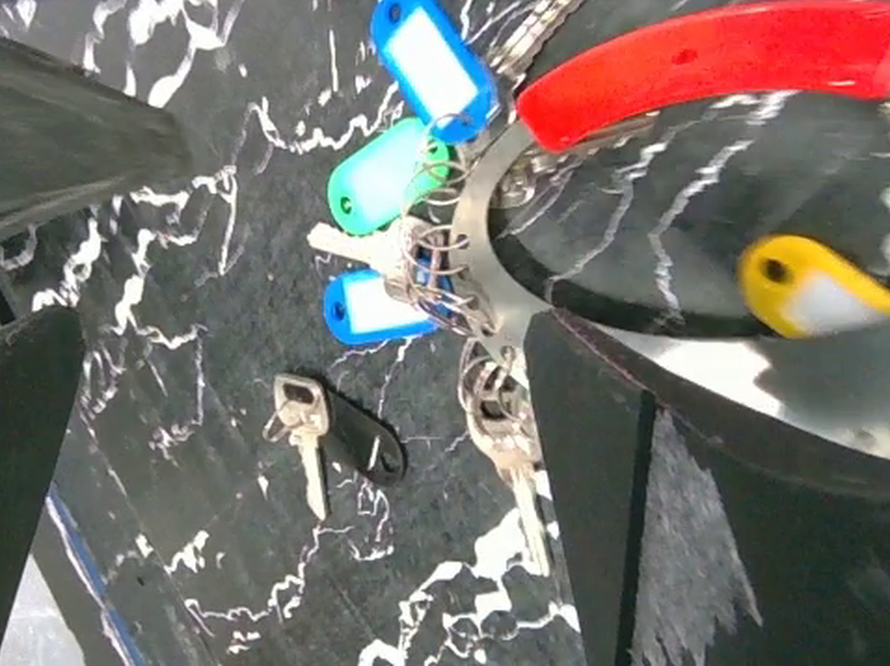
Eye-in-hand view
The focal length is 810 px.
**Which way do you tap the blue tag at [436, 69], right or left in this view, to open the gap between it and the key at [298, 391]?
a) left
b) right**
b

**If the arm must stay on the far side of the key at [298, 391] from the blue tag at [436, 69], which side of the key at [298, 391] should it be on, left or right?
a) left
b) right**
a

**If someone viewed this photo upside down, would the blue tag at [436, 69] look lower than the key at [298, 391] to them?
a) yes
b) no**
a

**To crop the key at [298, 391] out of the photo while keeping the blue tag at [436, 69], which edge should you trim from: top or bottom?
a) top
b) bottom**
b

